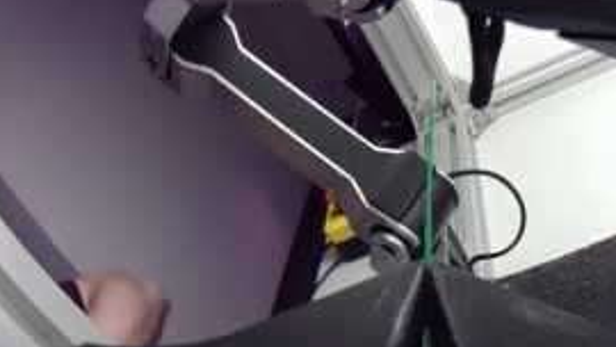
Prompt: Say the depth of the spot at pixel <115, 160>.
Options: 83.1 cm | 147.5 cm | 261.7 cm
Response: 147.5 cm

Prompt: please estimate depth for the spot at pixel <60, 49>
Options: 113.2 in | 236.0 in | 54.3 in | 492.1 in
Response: 54.3 in

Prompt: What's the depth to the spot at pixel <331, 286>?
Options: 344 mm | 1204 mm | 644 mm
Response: 644 mm

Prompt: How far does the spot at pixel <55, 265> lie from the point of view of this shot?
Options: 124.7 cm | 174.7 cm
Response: 124.7 cm

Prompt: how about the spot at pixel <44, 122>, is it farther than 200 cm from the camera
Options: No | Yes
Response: No

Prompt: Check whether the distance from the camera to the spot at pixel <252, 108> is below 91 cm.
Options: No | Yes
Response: Yes

